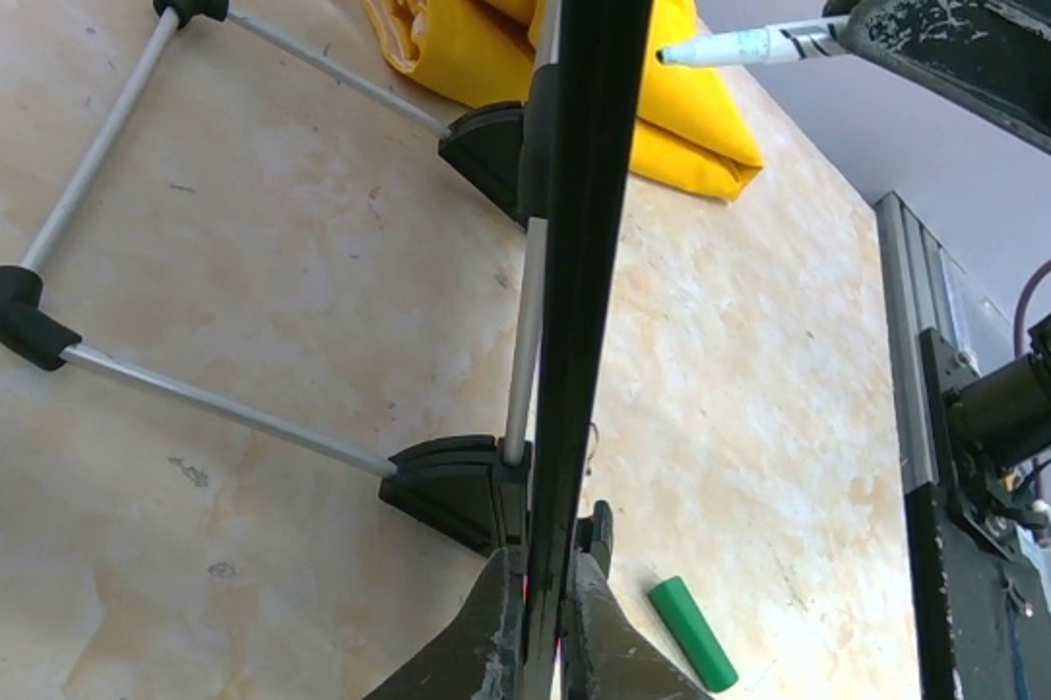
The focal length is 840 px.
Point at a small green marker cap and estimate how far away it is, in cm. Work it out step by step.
Location: (669, 596)
Endpoints: (661, 582), (728, 687)
Size in the image = sqrt((728 - 661)**2 + (687 - 582)**2) = 125 px
Actual size ~ 4.1 cm
Depth = focal length * actual size / size in the image = 840 * 4.1 / 125 = 27.6 cm
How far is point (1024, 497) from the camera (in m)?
0.56
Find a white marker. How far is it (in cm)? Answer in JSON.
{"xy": [794, 39], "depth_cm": 22.8}
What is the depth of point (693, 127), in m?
0.44
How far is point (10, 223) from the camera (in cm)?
19.6
